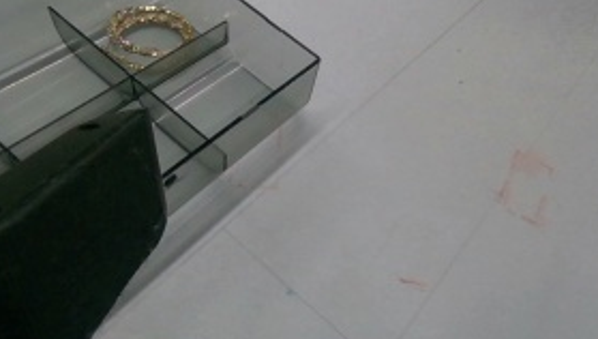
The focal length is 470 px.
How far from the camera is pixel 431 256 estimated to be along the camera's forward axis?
22.2 centimetres

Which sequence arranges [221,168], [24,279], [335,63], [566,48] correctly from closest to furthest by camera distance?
[24,279] → [221,168] → [335,63] → [566,48]

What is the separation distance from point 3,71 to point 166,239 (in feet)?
0.398

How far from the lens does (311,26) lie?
11.65 inches

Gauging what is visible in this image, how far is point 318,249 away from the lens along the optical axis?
21.8cm

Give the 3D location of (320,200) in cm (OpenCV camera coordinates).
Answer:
(1.1, 1.5, 23.2)

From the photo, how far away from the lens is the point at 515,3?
342 mm

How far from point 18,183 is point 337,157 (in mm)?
189

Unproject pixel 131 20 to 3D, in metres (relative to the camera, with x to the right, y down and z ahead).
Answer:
(-0.093, -0.084, 0.276)

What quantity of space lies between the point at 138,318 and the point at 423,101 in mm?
189

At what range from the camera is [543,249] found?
0.757 ft

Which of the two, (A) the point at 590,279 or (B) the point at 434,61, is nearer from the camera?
(A) the point at 590,279

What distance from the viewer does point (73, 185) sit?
0.069m

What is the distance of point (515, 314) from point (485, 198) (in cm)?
6.3

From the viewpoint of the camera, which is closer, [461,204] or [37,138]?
[37,138]

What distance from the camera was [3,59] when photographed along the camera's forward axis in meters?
0.251

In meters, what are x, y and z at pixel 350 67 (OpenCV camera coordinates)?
(0.032, -0.062, 0.281)

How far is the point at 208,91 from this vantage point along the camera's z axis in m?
0.257

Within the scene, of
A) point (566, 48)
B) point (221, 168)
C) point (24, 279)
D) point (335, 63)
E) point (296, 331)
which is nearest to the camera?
point (24, 279)

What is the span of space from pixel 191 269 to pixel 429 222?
0.381 feet

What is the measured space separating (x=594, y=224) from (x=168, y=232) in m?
0.226

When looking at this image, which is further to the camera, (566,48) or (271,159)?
(566,48)

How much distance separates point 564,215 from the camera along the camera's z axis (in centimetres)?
24.4
